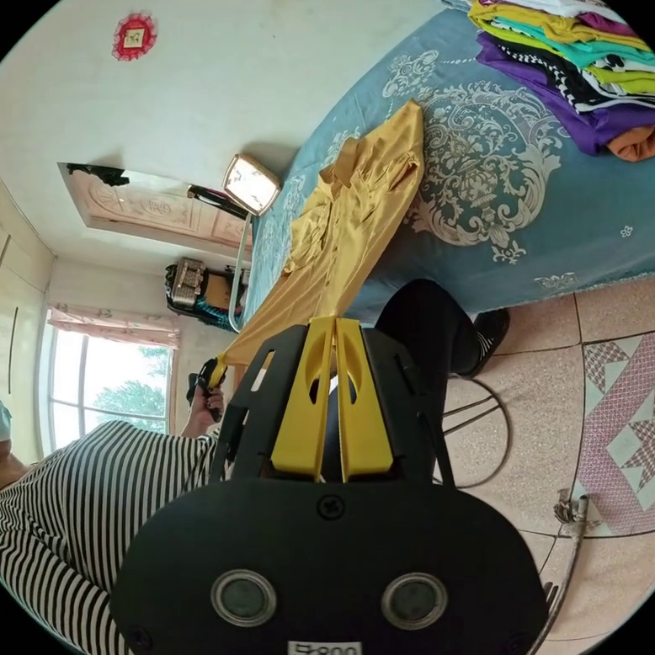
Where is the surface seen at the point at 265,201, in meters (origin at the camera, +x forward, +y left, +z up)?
(1.490, 0.435, 0.875)

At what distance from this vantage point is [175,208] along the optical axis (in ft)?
6.01

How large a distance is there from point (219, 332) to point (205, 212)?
2121mm

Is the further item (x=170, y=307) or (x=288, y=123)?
(x=170, y=307)

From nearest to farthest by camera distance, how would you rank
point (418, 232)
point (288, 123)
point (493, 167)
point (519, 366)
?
point (493, 167) → point (418, 232) → point (519, 366) → point (288, 123)

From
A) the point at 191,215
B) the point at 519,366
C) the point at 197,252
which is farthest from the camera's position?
the point at 197,252

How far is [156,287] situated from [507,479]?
4.29m

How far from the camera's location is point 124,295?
9.196ft

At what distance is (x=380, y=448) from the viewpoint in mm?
63

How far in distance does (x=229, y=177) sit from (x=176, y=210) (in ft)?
3.13

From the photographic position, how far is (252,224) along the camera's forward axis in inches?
67.16

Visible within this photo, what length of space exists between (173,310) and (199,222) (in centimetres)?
128.6

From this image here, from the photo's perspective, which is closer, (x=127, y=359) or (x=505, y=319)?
(x=505, y=319)

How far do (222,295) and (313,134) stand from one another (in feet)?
7.92

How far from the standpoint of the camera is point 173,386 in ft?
10.57

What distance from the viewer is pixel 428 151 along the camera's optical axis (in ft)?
1.34

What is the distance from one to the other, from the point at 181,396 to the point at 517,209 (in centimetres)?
418.5

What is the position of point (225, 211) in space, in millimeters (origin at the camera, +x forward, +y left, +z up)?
(1957, 964, 1081)

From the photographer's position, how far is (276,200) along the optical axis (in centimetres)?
139.6

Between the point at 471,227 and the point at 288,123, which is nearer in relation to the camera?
the point at 471,227

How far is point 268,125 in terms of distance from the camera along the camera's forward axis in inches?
40.19

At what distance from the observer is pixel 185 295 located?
2.58 m

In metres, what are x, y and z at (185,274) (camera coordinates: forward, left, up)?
(2.595, 1.756, 0.648)
